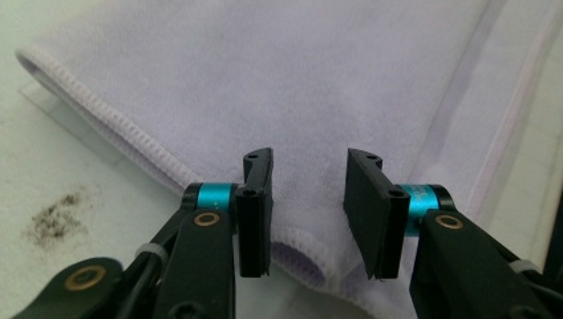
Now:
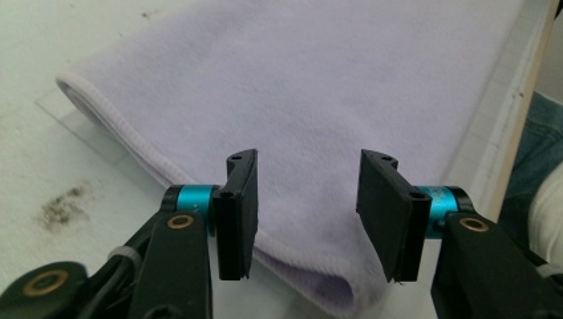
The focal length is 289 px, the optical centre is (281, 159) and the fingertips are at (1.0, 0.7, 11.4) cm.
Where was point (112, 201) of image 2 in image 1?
[113, 211]
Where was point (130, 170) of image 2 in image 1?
[132, 172]
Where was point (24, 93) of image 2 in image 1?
[7, 79]
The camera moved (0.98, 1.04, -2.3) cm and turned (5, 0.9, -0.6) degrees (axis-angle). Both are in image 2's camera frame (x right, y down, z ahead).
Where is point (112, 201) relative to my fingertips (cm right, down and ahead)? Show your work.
In image 1: (113, 211)
Lens distortion: small
Corrected for the turn = (113, 211) rotated by (-5, -0.9, 0.6) degrees = (103, 236)
Disparity in y = 236 - 201 = 35 px
Pixels from centre = 236 - 159 = 77 px
Depth = (focal length * move down - pixels from centre * move ahead) / disparity = (289 * 1.04 - 77 * (-2.3)) / 35 = (300.56 - (-177.1)) / 35 = 477.66 / 35 = 13.6 cm
Right of the camera = (x - centre x) * depth / focal length = (112 - 281) * 13.6 / 289 = -8.0 cm
Down from the camera = (y - centre y) * depth / focal length = (201 - 159) * 13.6 / 289 = 2.0 cm
Offset = (right, down, depth) - fingertips = (-8.0, 2.0, 13.6) - (1.0, 0.7, 11.4) = (-9.0, 1.3, 2.2) cm
Between the fingers? no
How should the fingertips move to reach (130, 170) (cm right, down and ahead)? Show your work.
In image 1: (132, 172)
Lens distortion: small
Corrected for the turn = (132, 172) rotated by (-5, -0.9, 0.6) degrees = (125, 196)
Disparity in y = 196 - 170 = 26 px
Pixels from centre = 196 - 159 = 37 px
Depth = (focal length * move down - pixels from centre * move ahead) / disparity = (289 * 1.04 - 37 * (-2.3)) / 26 = (300.56 - (-85.1)) / 26 = 385.66 / 26 = 14.8 cm
Right of the camera = (x - centre x) * depth / focal length = (130 - 281) * 14.8 / 289 = -7.7 cm
Down from the camera = (y - centre y) * depth / focal length = (170 - 159) * 14.8 / 289 = 0.6 cm
Offset = (right, down, depth) - fingertips = (-7.7, 0.6, 14.8) - (1.0, 0.7, 11.4) = (-8.7, -0.1, 3.4) cm
Between the fingers? no
